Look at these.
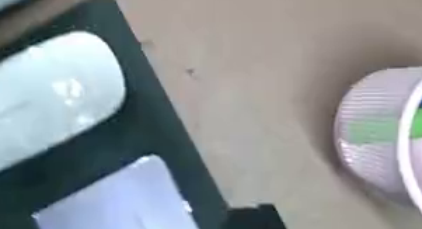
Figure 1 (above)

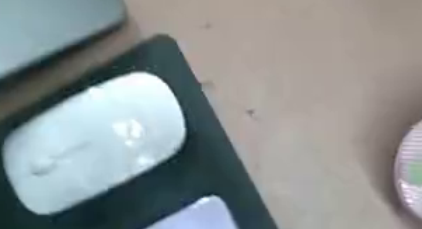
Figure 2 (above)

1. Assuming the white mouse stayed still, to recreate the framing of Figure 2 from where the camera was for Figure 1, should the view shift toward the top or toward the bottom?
Toward the top.
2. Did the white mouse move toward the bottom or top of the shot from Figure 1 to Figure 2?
Bottom.
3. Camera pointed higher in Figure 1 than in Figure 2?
No.
